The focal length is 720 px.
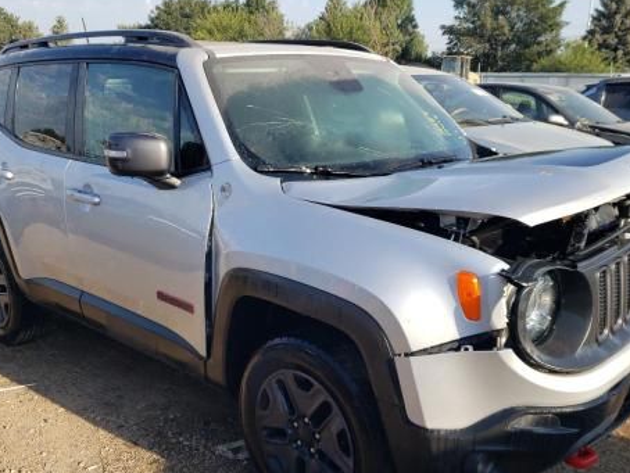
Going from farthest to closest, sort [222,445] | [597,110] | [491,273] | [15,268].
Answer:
[597,110], [15,268], [222,445], [491,273]

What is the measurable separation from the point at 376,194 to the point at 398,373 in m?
0.69

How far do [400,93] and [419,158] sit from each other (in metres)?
0.67

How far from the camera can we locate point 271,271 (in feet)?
8.64

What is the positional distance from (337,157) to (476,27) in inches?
2992

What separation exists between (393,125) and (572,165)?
3.46 feet

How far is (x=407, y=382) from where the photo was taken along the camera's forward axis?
7.39ft

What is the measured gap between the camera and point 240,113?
3.15 metres

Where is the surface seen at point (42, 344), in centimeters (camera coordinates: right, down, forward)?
(-185, 73, 481)

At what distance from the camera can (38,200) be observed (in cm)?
401

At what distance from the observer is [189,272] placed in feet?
9.96

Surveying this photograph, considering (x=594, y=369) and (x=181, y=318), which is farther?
(x=181, y=318)

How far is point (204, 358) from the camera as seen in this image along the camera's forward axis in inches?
121

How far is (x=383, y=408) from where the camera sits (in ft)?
7.68

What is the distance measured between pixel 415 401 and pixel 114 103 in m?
2.28

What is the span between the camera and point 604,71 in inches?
1754

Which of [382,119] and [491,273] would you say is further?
[382,119]

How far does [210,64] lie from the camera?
3.27 metres

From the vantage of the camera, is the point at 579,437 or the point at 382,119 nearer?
the point at 579,437

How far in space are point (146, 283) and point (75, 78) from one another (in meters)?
1.34

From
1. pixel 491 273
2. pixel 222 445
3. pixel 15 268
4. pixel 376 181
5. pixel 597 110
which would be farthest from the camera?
pixel 597 110

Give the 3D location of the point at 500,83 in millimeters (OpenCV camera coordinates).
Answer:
(2704, -2223, 10598)

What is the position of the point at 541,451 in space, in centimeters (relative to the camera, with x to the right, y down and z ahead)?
(75, 71, 232)
